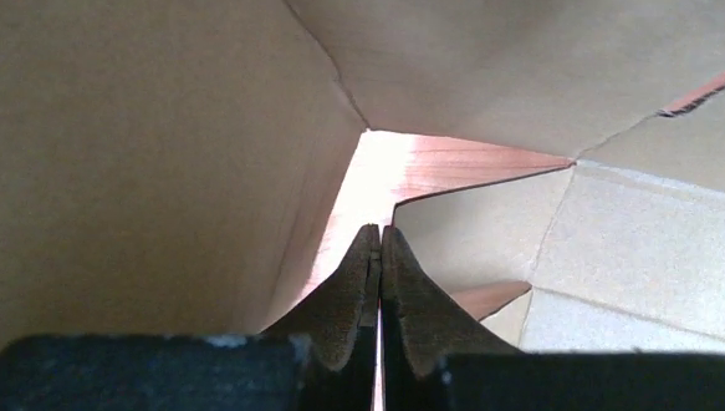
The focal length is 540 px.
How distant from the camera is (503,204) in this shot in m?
0.205

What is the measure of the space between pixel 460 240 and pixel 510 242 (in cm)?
2.2

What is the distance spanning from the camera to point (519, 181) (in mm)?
205

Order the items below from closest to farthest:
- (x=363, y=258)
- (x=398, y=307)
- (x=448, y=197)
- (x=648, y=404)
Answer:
(x=648, y=404), (x=398, y=307), (x=363, y=258), (x=448, y=197)

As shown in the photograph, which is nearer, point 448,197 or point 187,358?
point 187,358

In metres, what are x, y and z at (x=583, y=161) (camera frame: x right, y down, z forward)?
(0.088, -0.018, 0.210)

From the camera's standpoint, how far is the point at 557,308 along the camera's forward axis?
212mm

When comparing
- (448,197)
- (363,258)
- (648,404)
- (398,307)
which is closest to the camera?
(648,404)

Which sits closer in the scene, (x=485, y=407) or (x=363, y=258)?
(x=485, y=407)

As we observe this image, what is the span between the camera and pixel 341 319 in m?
0.086

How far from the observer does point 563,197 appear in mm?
210

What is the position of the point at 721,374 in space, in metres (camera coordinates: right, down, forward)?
(0.022, 0.010, 0.032)

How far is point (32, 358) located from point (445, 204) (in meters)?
0.172

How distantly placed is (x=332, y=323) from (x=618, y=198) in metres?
0.164

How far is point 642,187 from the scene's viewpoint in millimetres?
206

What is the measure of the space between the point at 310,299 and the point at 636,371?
0.067m

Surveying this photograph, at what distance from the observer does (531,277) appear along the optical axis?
0.703ft

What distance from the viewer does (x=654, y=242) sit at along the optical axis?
204 millimetres

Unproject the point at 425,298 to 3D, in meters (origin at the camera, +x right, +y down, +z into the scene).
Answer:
(0.011, 0.016, 0.095)

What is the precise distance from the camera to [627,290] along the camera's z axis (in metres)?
0.206

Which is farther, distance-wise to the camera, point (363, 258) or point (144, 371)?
point (363, 258)
